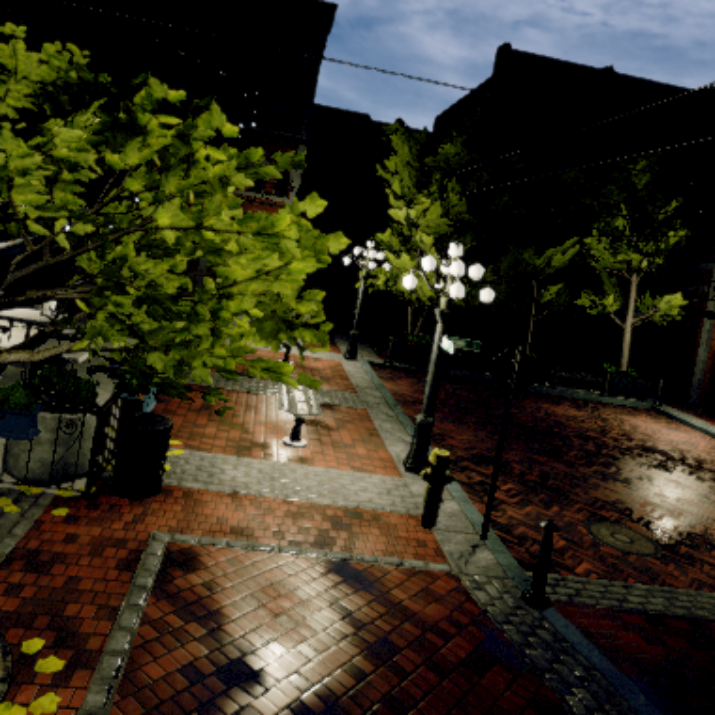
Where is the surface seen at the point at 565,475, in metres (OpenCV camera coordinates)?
(3.87, 2.08, 11.82)

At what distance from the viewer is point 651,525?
33.1 feet

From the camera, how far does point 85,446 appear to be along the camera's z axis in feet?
23.8

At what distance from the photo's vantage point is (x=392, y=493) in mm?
8942

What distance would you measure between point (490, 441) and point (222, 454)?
617 cm

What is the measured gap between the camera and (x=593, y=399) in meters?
20.2

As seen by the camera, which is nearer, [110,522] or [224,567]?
[224,567]

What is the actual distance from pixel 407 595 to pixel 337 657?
4.30ft

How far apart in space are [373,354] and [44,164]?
18.2 meters

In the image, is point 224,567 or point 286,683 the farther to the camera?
point 224,567

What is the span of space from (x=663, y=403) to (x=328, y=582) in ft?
60.0

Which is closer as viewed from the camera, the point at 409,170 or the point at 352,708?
the point at 352,708

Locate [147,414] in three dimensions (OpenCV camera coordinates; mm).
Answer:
(-2547, 636, 7420)

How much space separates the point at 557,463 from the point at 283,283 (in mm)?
10474

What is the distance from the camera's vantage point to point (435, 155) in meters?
18.7

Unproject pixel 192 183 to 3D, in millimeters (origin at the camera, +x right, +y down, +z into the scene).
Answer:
(-695, -741, 2433)

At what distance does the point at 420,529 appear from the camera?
8.05 metres

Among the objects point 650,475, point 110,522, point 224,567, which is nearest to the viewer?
point 224,567

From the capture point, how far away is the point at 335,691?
501 cm

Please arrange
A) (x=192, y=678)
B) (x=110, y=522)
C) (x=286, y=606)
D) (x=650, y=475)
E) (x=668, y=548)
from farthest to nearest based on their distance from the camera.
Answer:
(x=650, y=475)
(x=668, y=548)
(x=110, y=522)
(x=286, y=606)
(x=192, y=678)

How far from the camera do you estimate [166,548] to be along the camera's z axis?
6478 mm

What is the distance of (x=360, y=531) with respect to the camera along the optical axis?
302 inches

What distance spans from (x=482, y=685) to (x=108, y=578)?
11.1 ft
